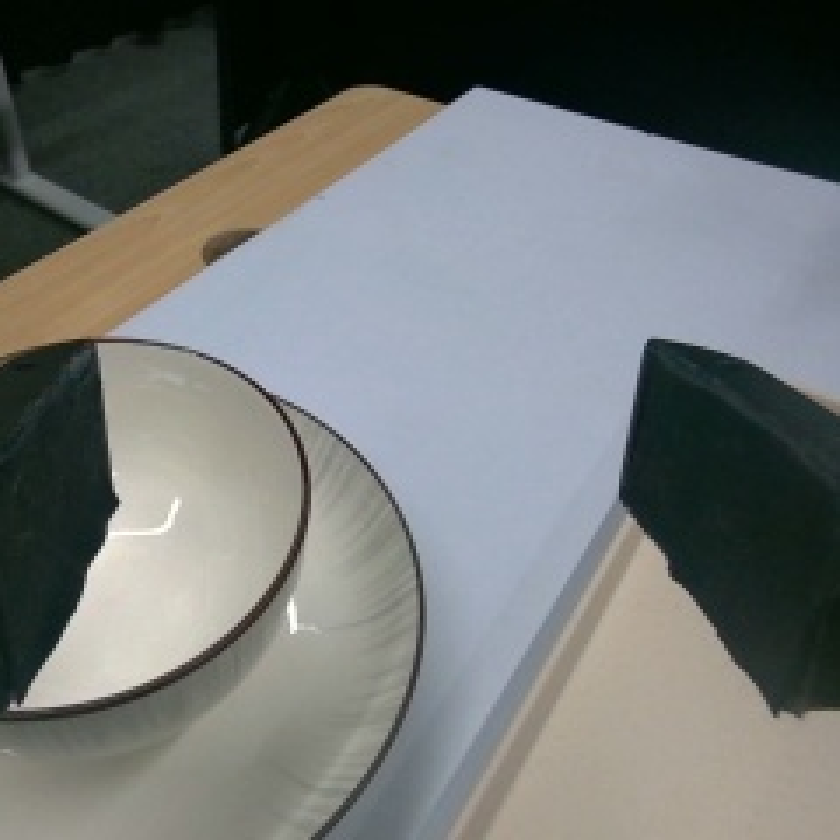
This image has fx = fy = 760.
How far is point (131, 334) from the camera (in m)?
0.342
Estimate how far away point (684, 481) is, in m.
0.095
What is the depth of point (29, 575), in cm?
8.0
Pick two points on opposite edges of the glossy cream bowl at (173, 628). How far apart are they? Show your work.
Real span: about 10.6 cm
Edges: (62, 753), (240, 373)
Apparent span = sqrt((240 - 62)^2 + (753 - 373)^2) = 420 px
